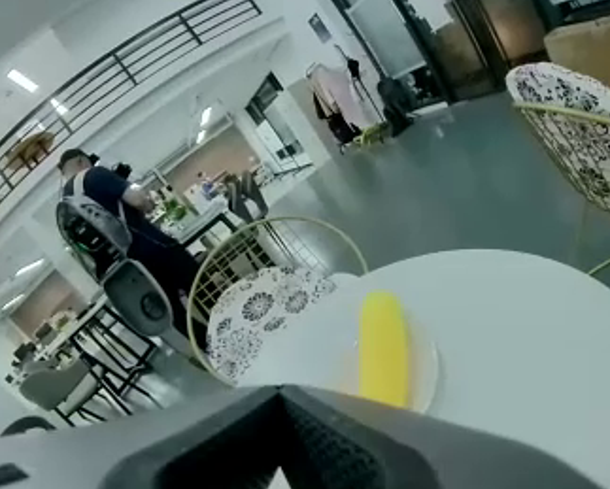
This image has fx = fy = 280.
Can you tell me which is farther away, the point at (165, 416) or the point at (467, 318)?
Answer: point at (467, 318)
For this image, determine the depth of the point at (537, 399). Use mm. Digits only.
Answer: 182
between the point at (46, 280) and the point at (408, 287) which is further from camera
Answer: point at (46, 280)
